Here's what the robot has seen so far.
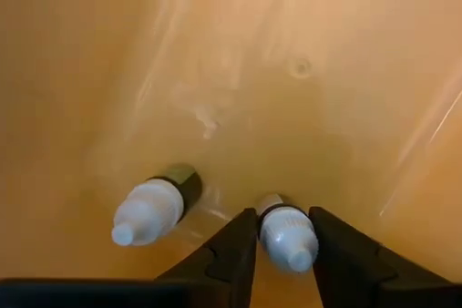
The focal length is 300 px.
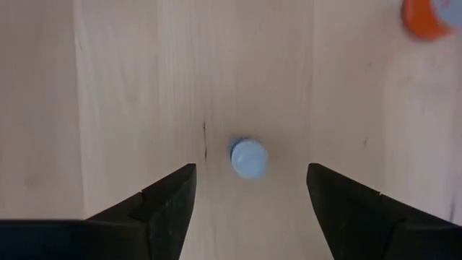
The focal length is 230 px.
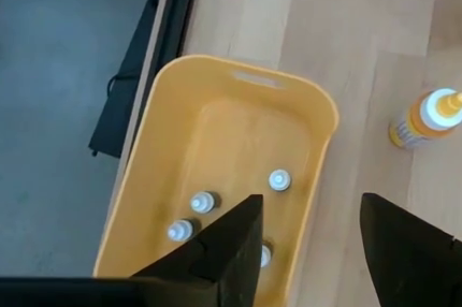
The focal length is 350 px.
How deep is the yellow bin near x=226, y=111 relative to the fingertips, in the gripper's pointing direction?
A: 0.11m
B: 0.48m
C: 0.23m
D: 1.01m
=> C
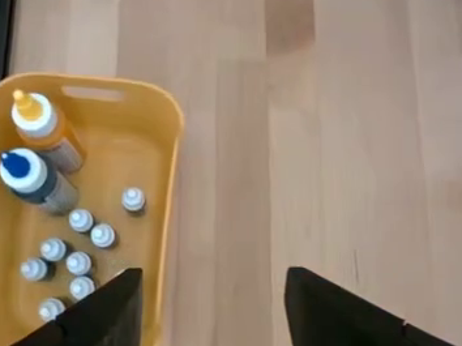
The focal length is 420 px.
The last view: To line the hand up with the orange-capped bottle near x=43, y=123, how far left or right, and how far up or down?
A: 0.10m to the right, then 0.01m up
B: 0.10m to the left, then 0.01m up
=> B
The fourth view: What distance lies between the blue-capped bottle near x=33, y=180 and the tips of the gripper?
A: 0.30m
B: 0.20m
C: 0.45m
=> B
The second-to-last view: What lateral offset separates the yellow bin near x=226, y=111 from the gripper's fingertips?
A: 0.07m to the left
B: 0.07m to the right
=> A
